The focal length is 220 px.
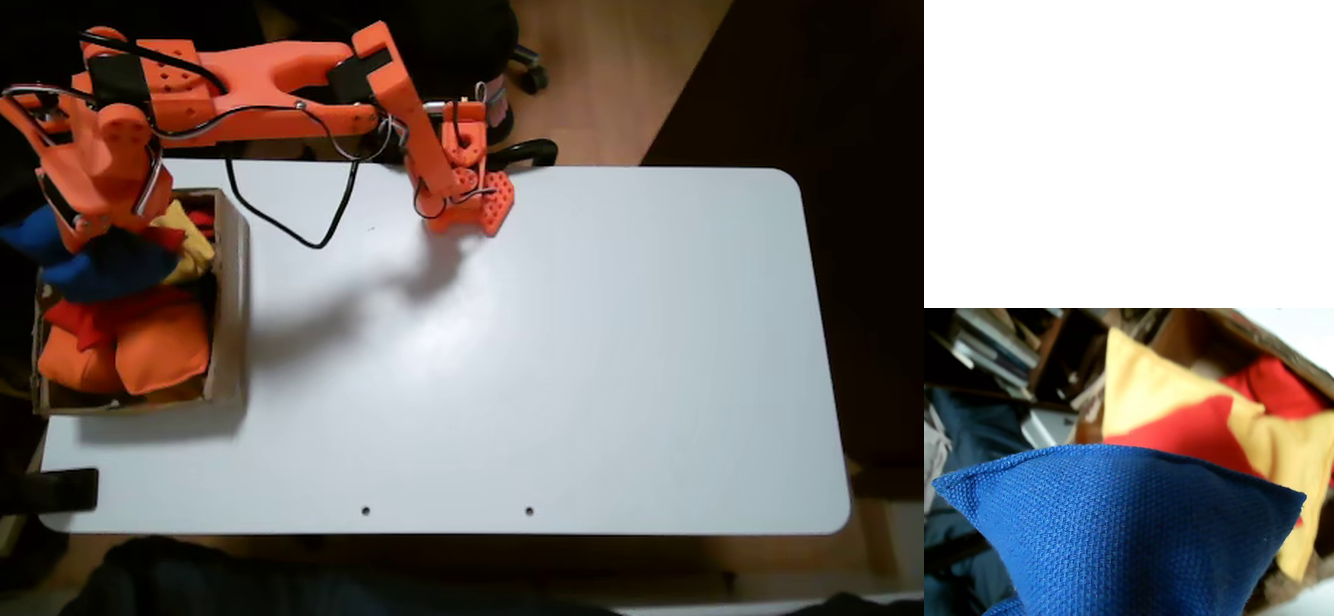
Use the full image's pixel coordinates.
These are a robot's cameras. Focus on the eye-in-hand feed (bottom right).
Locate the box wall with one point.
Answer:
(1257,341)

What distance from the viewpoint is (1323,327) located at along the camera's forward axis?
15.7 centimetres

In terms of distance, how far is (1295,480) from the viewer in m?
0.115

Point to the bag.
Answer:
(1129, 532)

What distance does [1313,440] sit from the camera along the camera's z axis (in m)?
0.112

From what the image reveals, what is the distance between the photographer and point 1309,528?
0.112 m
